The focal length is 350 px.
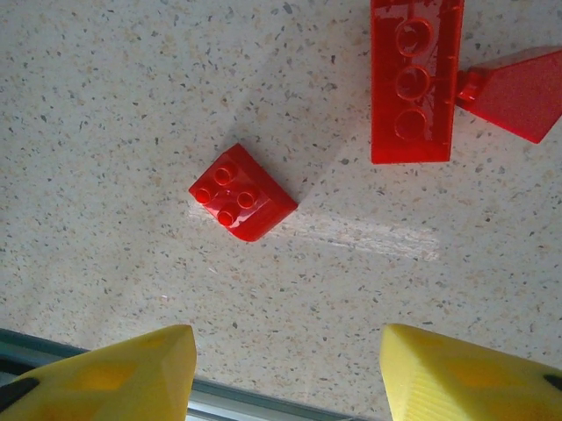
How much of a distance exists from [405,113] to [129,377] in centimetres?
12.9

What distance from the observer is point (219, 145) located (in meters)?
0.185

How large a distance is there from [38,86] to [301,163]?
0.157 metres

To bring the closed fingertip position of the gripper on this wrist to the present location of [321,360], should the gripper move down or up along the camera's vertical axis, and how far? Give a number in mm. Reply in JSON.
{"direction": "down", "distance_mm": 66}

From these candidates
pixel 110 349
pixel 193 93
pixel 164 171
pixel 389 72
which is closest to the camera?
pixel 110 349

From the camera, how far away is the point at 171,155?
0.193 metres

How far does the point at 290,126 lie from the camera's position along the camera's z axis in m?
0.173

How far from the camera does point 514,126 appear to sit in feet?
0.405

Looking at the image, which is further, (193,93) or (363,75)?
(193,93)

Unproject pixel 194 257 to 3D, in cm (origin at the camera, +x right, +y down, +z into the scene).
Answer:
(-5.6, 2.8, 22.0)

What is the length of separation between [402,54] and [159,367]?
0.131m

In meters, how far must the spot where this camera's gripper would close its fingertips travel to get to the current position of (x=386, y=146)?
0.091

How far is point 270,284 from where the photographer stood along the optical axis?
217mm

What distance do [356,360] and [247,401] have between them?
0.104 m

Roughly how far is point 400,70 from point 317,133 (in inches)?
2.00

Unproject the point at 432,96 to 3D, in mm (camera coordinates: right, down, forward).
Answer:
(59, -46, 133)

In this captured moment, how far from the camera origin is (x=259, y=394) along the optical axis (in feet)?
0.866

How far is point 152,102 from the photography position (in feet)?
0.599

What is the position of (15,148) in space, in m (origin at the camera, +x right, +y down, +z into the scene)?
(-0.169, -0.041, 0.215)

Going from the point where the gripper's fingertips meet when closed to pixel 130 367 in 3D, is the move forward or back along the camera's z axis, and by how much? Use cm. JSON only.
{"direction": "back", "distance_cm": 2.5}

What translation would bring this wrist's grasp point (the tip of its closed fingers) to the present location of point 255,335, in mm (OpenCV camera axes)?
(-20, 50, 145)

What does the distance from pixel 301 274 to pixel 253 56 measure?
0.405 feet

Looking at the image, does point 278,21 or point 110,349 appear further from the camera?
point 278,21

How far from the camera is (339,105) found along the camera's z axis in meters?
0.163

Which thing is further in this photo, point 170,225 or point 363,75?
point 170,225

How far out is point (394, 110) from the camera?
0.138 metres

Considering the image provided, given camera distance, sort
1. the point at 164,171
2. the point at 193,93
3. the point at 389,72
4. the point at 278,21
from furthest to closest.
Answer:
the point at 164,171 > the point at 193,93 > the point at 278,21 > the point at 389,72
